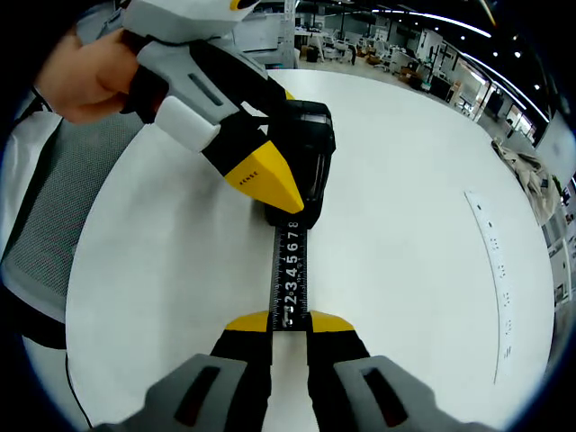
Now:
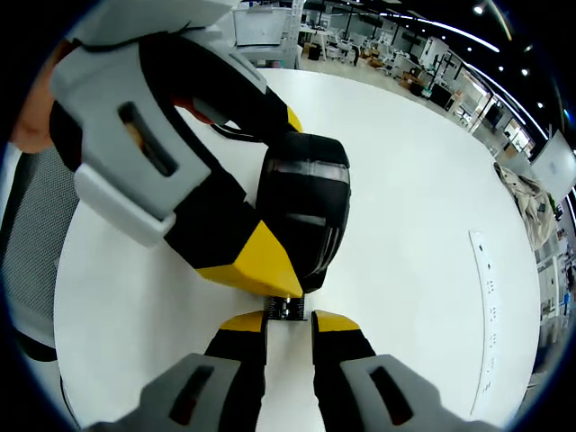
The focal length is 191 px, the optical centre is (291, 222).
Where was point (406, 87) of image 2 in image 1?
[405, 82]
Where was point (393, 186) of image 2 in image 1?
[387, 154]
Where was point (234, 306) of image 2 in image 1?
[252, 247]
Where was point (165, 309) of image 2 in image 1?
[187, 257]
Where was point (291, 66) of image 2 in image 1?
[290, 67]
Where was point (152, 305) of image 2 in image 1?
[175, 256]
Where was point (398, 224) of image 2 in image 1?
[393, 182]
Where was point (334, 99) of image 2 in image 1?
[331, 91]
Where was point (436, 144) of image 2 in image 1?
[429, 124]
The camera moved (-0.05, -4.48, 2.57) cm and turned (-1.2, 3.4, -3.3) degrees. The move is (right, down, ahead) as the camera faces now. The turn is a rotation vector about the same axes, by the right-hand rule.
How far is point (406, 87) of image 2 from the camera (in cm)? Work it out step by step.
Same point in image 1: (405, 82)
Lens distortion: too large to triangulate
Depth by eye ≈ 283.6 cm
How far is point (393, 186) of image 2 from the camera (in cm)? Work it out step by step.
Same point in image 1: (387, 154)
Lens distortion: too large to triangulate
Depth by eye ≈ 19.6 cm
